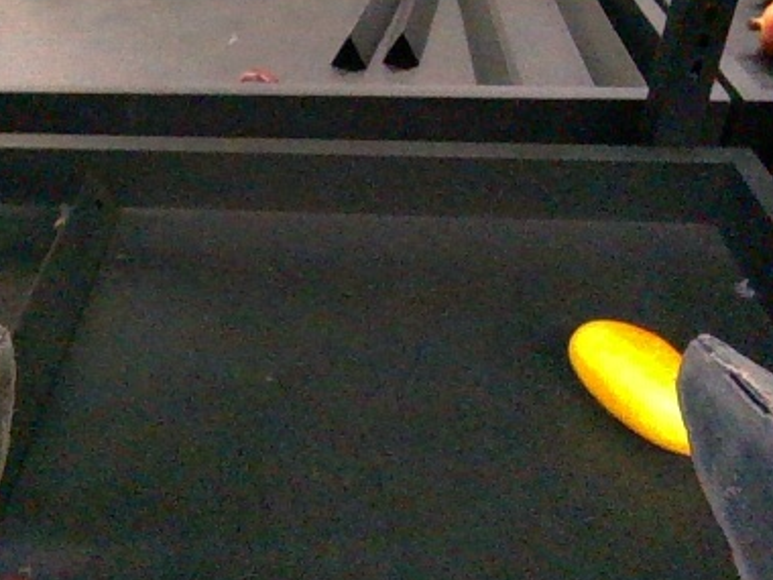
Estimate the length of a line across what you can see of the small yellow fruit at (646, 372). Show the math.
Real size ~ 6.7 cm
Edges: (614, 416), (668, 344)
Size in pixels = sqrt((668 - 614)**2 + (416 - 344)**2) = 90 px
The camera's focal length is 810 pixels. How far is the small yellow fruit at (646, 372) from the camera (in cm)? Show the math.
Distance = focal length * real size / size in pixels = 810 * 6.7 / 90 = 60.3 cm
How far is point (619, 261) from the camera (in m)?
0.73
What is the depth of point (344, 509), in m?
0.54
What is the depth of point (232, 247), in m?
0.77
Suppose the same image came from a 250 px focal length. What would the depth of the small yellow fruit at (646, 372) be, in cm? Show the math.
Distance = focal length * real size / size in pixels = 250 * 6.7 / 90 = 18.6 cm
